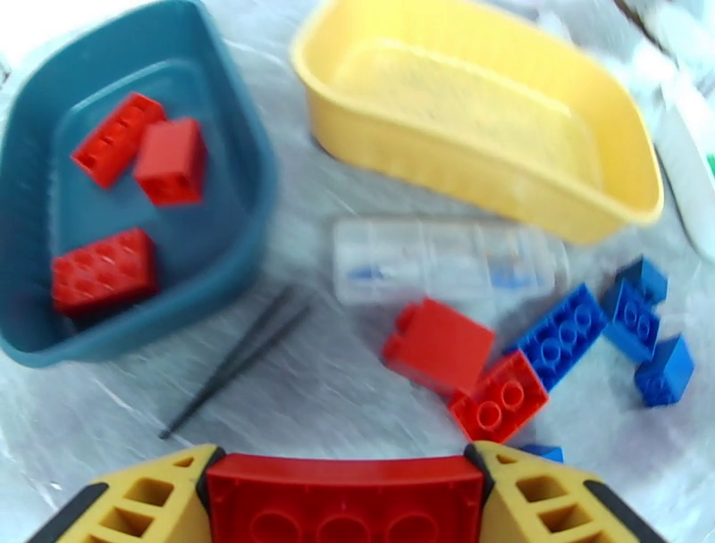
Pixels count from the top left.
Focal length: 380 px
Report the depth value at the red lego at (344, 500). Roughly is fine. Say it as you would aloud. Six centimetres.
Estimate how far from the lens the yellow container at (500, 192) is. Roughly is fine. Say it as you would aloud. Nineteen centimetres.
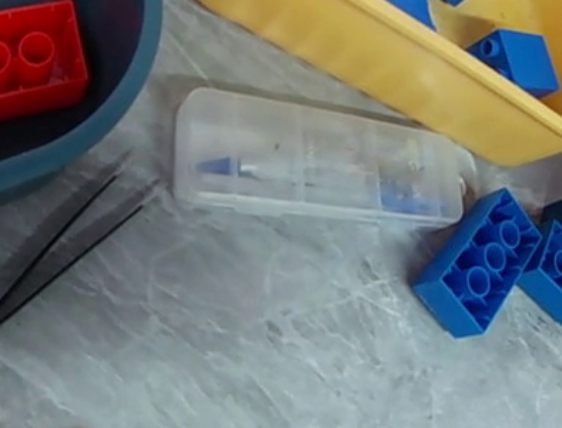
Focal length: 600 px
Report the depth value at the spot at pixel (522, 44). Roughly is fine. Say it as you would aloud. Twenty-eight centimetres.
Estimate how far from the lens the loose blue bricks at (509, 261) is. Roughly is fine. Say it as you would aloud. Twenty-six centimetres.
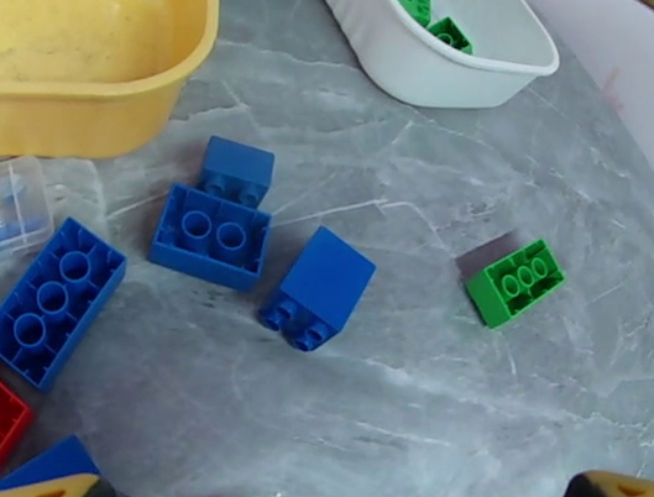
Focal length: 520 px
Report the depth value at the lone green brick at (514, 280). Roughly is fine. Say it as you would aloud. Twenty-eight centimetres.
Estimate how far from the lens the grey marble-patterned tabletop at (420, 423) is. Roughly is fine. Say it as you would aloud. Twenty-four centimetres.
